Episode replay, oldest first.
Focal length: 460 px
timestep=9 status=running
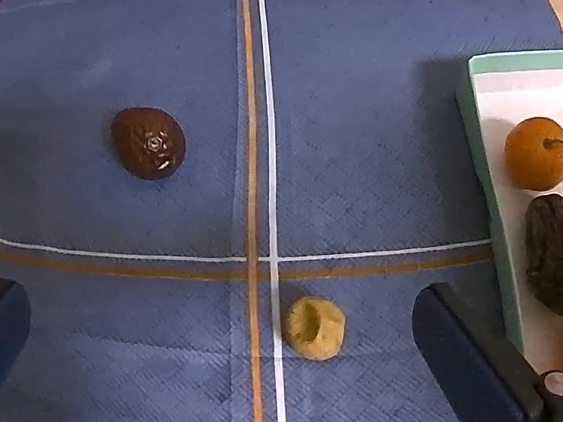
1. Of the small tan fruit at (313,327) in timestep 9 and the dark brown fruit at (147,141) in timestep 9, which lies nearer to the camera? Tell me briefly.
Looks like the small tan fruit.
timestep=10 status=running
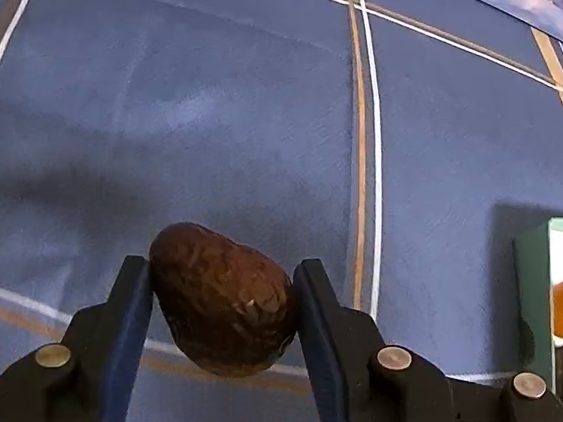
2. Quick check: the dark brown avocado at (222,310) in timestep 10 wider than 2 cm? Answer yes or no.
Yes.
